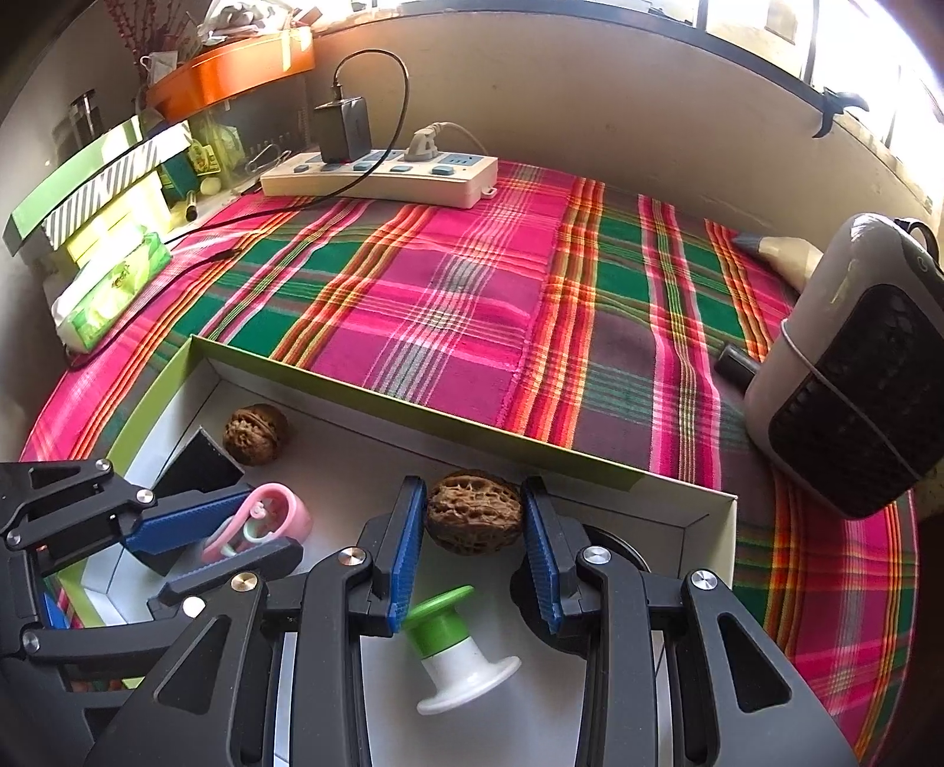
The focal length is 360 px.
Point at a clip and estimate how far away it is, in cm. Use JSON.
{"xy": [278, 514], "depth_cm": 11.4}
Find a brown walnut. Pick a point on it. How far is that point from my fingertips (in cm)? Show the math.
Where the fingertips would meet: pixel (472, 495), depth: about 12.9 cm
Brown walnut: pixel (475, 512), depth: about 10.2 cm
Ahead = object depth - fingertip depth = 10.2 - 12.9 = -2.7 cm
Right of the fingertips: about 0.1 cm
Down from the fingertips: about -0.3 cm
Straight-line distance = sqrt(ahead^2 + right^2 + down^2) = sqrt((-2.7)^2 + 0.1^2 + (-0.3)^2) = 2.7 cm
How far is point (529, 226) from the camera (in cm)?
25.1
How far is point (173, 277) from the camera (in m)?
0.232
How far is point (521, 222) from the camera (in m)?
0.254
